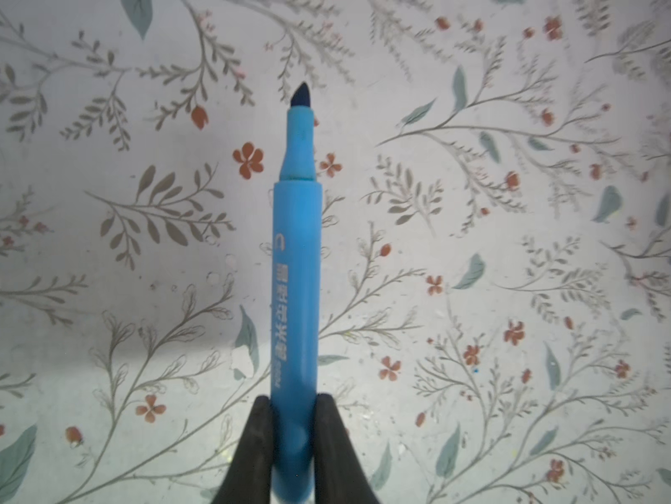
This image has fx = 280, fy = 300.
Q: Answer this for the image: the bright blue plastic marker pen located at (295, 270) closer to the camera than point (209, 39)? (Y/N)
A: Y
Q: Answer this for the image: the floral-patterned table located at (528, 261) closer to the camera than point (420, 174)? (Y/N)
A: N
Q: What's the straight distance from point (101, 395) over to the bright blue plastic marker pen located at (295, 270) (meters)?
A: 0.118 m
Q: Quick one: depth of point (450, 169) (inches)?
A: 7.4 in
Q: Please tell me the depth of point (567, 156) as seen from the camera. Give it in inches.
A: 8.8 in
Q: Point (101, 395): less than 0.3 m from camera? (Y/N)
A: Y
